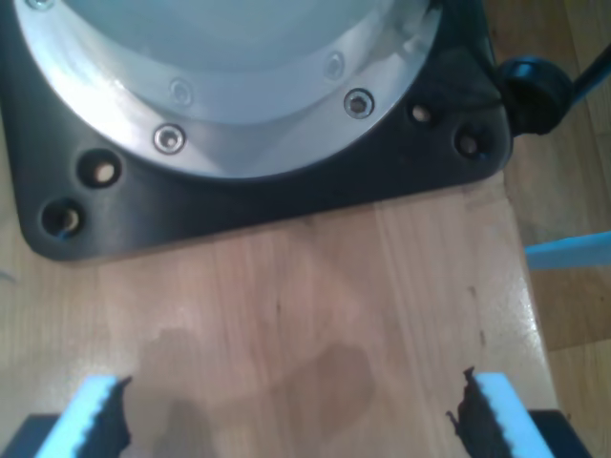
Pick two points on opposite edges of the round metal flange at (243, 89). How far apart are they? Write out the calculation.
True span ≈ 9.5 cm
Edge pixels: (52, 89), (407, 89)
Span in the image = 407 - 52 = 355 px
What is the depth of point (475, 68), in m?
0.17
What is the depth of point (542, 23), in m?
1.01
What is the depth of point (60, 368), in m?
0.17
